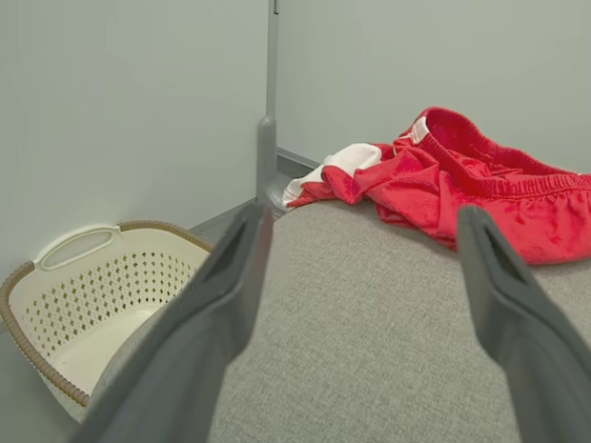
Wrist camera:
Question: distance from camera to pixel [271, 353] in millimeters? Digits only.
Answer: 276

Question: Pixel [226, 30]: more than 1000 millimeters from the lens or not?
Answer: No

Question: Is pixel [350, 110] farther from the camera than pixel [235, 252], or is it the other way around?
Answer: pixel [350, 110]

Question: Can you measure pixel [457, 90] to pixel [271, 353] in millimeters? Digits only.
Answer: 706

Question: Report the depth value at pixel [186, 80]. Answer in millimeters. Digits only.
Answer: 697

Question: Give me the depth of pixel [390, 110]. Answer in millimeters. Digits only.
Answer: 922

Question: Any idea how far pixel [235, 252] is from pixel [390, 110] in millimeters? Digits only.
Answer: 887

